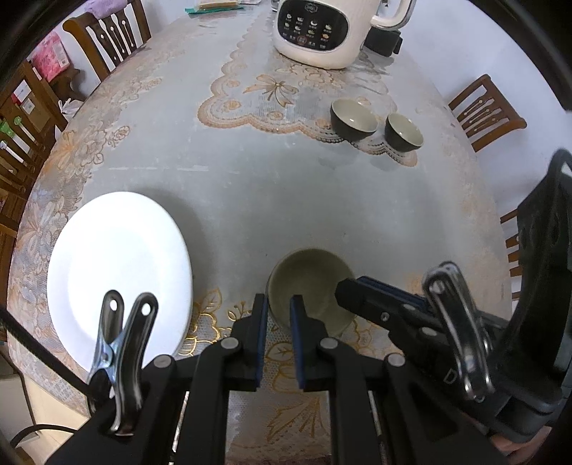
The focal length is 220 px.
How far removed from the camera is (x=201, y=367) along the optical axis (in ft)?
0.202

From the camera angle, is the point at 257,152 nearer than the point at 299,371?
No

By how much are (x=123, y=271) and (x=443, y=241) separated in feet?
1.104

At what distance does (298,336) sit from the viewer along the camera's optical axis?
84 millimetres

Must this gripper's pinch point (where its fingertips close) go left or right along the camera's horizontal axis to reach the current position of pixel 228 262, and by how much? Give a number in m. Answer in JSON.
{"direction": "left", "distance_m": 0.039}

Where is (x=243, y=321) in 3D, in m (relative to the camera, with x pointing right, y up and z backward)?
(-0.015, -0.035, -0.094)

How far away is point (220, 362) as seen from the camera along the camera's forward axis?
0.065 metres

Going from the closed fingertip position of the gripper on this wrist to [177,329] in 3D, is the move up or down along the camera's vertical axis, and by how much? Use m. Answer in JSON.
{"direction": "down", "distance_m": 0.019}

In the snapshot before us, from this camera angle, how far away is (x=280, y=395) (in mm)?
144

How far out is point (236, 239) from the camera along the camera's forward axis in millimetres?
177

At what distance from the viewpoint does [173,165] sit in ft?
0.620

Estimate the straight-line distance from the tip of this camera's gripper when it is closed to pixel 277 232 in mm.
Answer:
70

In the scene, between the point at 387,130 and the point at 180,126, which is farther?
the point at 387,130

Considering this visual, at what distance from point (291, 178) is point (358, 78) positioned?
0.293 meters

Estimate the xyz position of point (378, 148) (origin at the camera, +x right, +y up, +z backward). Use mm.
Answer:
(127, 121, -238)

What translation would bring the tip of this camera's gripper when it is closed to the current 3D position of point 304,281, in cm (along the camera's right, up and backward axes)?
(1.7, 1.2, -0.5)

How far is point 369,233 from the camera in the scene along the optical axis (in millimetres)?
198

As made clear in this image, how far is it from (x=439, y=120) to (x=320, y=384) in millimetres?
527

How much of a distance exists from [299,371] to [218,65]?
0.392m

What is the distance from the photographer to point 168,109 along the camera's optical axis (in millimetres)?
211

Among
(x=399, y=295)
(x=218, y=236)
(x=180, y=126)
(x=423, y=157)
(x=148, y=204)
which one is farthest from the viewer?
(x=423, y=157)

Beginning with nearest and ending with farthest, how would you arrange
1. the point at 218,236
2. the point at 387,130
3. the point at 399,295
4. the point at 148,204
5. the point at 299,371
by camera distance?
1. the point at 299,371
2. the point at 399,295
3. the point at 148,204
4. the point at 218,236
5. the point at 387,130

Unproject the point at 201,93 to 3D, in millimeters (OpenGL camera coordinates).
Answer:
(-100, 198, -226)

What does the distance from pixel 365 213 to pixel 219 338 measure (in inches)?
6.86

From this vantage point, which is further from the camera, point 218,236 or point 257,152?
point 257,152

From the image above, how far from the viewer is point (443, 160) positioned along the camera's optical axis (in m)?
0.267

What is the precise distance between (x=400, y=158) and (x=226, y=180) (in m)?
0.225
